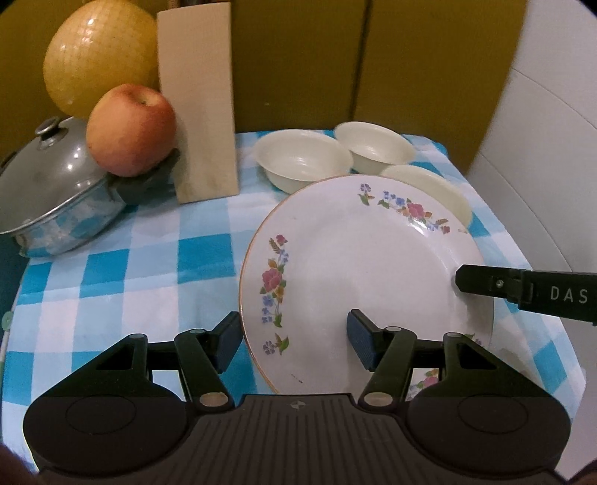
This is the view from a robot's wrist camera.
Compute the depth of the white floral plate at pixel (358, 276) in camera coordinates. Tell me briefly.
Depth: 6.9 inches.
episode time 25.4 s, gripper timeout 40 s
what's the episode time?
The episode time is 25.4 s.
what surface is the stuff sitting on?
A table with a blue and white checked cloth
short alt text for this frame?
Gripper facing a floral plate
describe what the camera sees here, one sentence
A black two-finger gripper is in front of a white plate with flower sprays, with white bowls, a lidded metal pot, a peach-coloured fruit and a netted yellow fruit around it.
